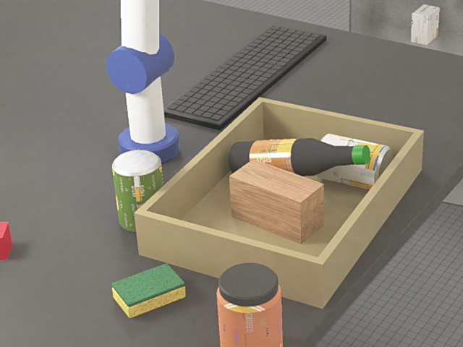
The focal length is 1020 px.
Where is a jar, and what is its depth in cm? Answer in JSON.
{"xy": [249, 306], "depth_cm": 124.0}
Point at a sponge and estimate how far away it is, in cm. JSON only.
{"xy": [148, 290], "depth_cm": 140.5}
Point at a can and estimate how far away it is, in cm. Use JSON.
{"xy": [135, 183], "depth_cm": 151.8}
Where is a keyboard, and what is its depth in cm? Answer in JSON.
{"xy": [243, 77], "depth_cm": 198.2}
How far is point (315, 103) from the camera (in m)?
1.908
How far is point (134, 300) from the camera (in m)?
1.388
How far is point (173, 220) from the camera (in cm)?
146.2
